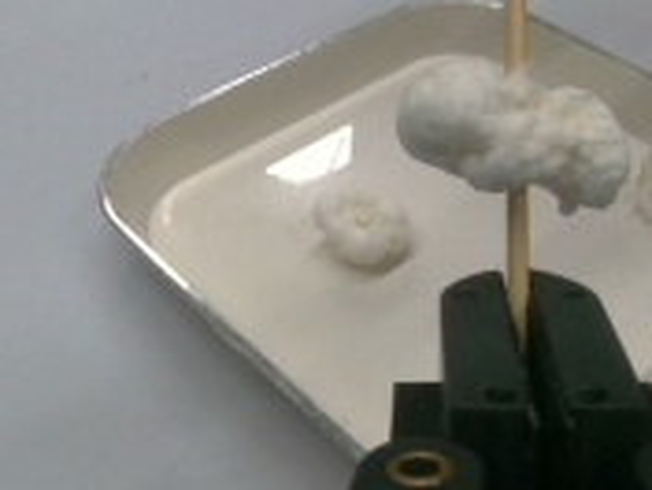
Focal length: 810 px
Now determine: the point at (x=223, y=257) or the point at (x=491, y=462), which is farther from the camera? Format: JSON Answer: {"value": "point at (x=223, y=257)"}
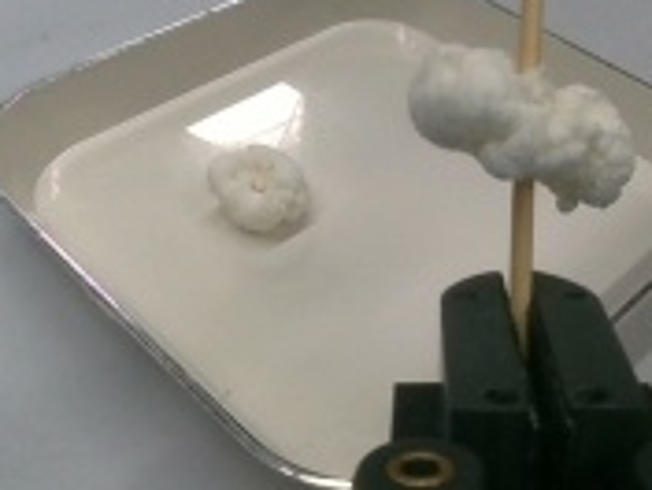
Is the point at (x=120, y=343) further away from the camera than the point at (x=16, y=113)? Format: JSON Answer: {"value": false}
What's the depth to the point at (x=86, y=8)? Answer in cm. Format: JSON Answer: {"value_cm": 28.2}
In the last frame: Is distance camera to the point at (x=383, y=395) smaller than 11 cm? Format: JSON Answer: {"value": false}
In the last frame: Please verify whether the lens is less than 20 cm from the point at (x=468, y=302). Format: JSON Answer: {"value": true}
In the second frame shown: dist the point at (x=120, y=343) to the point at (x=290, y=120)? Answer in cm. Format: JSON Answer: {"value_cm": 8.5}
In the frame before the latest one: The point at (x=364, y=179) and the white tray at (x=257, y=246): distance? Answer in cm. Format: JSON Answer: {"value_cm": 3.9}
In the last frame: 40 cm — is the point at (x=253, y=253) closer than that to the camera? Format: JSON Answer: {"value": true}
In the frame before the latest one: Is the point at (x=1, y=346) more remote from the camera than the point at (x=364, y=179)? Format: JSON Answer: {"value": false}
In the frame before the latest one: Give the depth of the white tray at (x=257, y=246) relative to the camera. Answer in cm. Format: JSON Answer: {"value_cm": 21.5}
